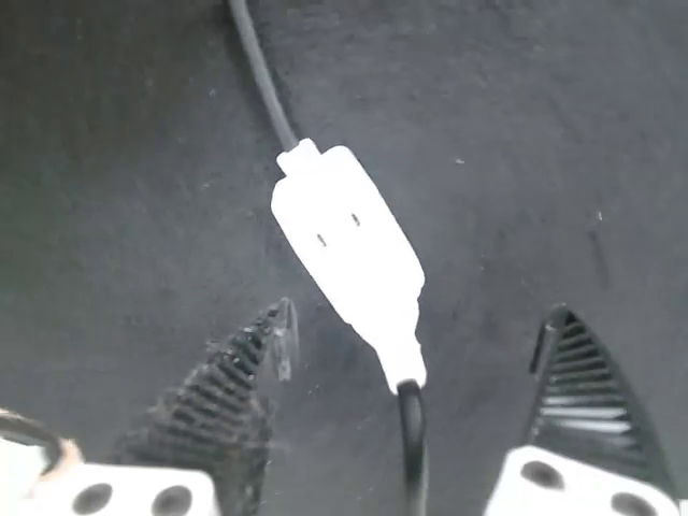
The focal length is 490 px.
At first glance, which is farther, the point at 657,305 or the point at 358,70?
the point at 657,305

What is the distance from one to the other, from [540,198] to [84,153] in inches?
5.60

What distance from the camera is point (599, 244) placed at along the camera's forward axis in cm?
17.0

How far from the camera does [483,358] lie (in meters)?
0.185

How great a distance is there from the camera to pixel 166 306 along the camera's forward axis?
165 mm

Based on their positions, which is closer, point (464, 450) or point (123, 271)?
point (123, 271)

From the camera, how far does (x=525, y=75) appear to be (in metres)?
0.146

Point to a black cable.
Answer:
(264, 86)

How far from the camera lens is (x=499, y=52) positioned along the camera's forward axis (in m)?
0.143

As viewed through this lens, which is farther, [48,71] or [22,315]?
[22,315]

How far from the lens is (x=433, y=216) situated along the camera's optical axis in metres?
0.161

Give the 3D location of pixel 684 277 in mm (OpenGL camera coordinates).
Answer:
(126, -10, -178)

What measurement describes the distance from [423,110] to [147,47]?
8.0 cm

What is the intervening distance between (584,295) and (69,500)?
0.168m

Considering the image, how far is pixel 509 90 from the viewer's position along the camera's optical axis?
0.147 m

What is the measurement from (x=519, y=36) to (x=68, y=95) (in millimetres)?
129

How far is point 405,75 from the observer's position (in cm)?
14.3

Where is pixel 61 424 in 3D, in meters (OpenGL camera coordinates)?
(-0.101, -0.063, -0.179)
